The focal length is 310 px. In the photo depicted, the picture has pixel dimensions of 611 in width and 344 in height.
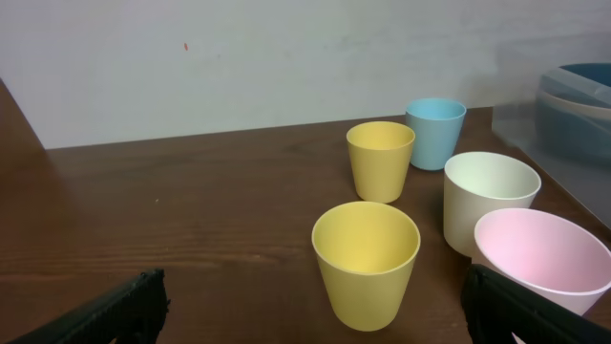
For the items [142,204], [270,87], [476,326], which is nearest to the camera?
[476,326]

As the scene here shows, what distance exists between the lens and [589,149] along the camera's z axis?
0.32m

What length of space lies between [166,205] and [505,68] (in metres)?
0.52

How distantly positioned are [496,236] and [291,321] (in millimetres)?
180

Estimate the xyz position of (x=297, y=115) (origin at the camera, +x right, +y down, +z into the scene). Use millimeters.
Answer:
(-19, -111, 598)

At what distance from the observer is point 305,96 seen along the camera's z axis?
578mm

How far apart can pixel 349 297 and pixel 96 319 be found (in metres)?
0.18

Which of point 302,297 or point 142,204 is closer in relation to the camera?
point 302,297

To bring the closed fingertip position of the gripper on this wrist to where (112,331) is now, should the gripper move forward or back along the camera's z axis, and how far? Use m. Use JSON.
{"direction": "back", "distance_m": 0.024}

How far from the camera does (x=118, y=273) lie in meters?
0.32

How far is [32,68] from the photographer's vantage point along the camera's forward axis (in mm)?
544

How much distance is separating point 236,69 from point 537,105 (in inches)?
17.96

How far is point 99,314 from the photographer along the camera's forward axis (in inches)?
2.67

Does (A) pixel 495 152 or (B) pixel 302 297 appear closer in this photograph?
(B) pixel 302 297

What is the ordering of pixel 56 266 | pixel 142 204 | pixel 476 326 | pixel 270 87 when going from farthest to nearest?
pixel 270 87
pixel 142 204
pixel 56 266
pixel 476 326

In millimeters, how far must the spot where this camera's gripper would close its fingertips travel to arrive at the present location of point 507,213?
207

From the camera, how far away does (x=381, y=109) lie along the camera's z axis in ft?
1.95

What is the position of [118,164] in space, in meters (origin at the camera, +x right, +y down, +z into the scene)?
(-0.328, -0.014, 0.535)

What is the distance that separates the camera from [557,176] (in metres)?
0.38

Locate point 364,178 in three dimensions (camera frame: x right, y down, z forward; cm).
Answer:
(6.7, 0.6, 36.5)

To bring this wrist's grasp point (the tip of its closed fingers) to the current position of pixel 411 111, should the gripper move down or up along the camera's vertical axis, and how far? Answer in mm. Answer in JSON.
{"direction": "up", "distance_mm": 118}

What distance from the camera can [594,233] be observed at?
1.022 ft

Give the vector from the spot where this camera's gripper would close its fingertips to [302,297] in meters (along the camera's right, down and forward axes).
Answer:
(-0.004, 0.079, 0.185)

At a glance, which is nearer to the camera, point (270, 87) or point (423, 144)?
point (423, 144)

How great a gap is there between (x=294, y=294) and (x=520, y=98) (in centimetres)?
38.4

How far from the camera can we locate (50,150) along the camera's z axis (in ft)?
2.02

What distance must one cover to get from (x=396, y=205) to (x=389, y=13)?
0.33 meters
